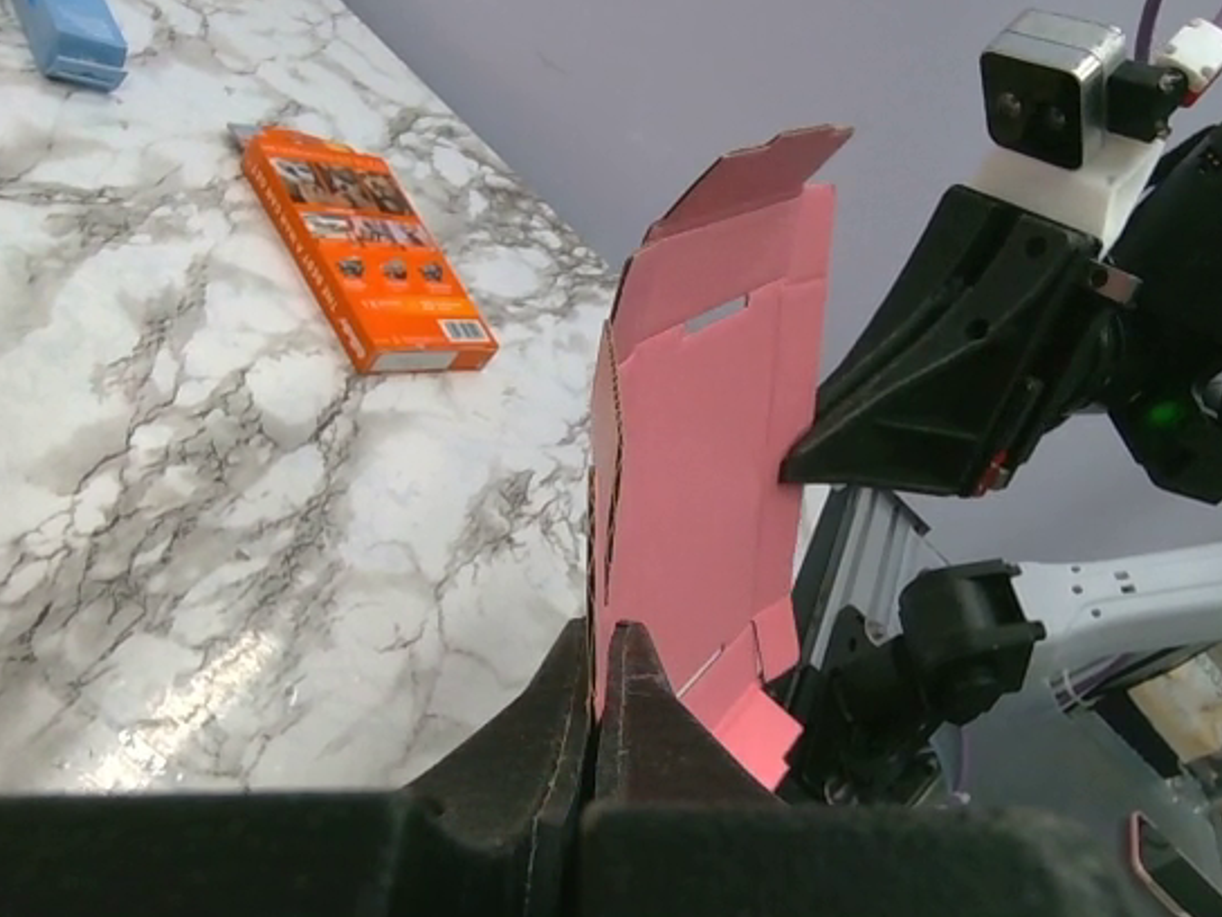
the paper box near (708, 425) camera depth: 24.4 centimeters
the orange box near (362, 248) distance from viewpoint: 55.1 centimeters
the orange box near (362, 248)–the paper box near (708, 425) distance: 39.2 centimeters
